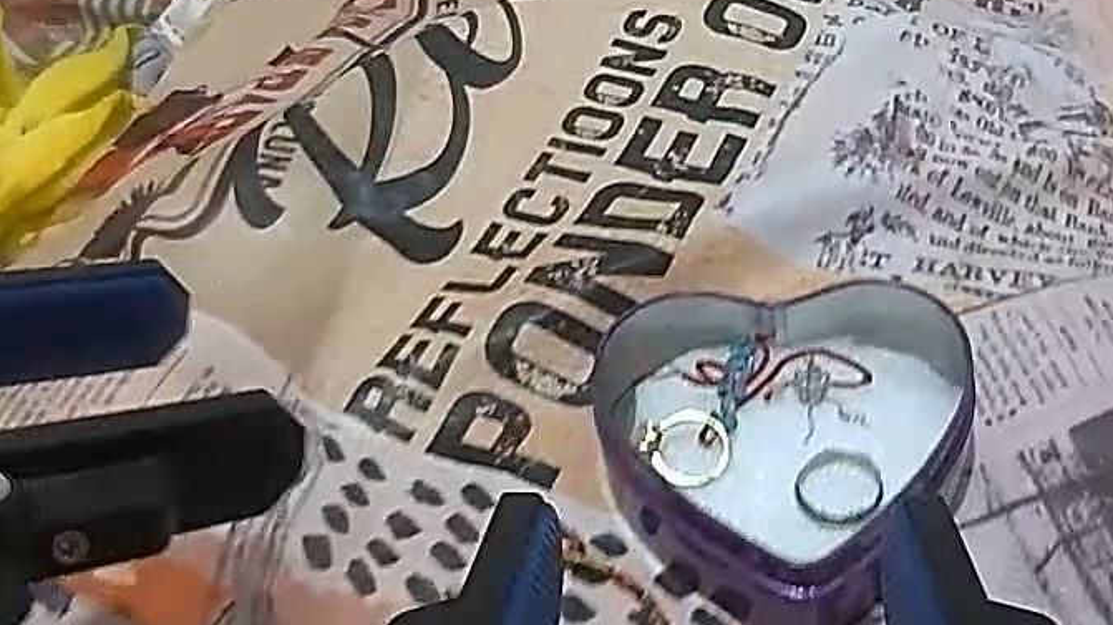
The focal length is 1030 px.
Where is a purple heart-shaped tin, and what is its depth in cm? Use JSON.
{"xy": [792, 604], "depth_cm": 22.9}
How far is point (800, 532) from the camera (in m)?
0.24
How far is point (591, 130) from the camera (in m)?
0.38
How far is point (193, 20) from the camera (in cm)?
65.4
